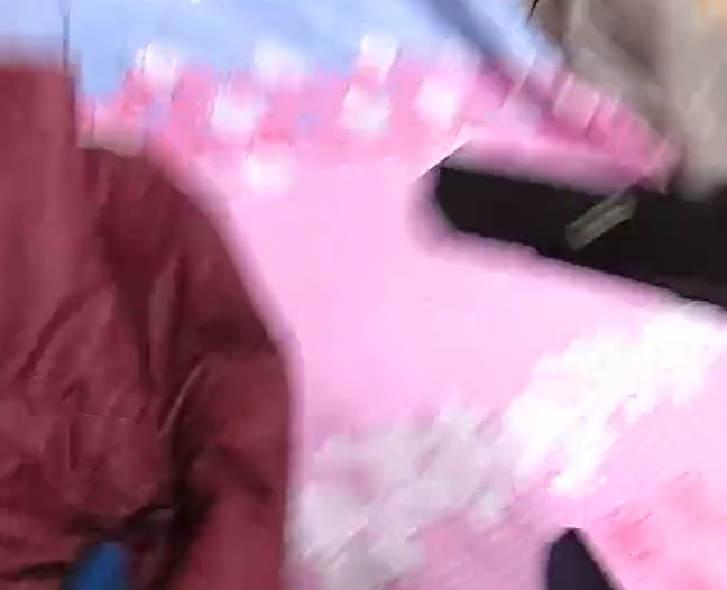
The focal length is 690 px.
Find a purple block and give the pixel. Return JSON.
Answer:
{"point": null}
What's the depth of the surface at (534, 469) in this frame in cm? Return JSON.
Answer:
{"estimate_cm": 30.5}
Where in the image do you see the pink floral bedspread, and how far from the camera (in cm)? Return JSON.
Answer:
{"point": [445, 346], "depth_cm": 35.7}
